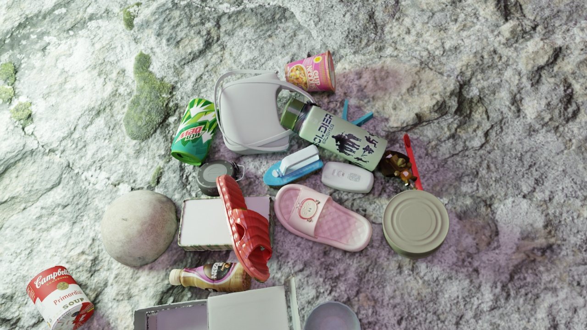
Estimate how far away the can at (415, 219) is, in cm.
83.7
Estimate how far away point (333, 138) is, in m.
0.875
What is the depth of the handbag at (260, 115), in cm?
97.4
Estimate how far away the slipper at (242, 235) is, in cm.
83.1
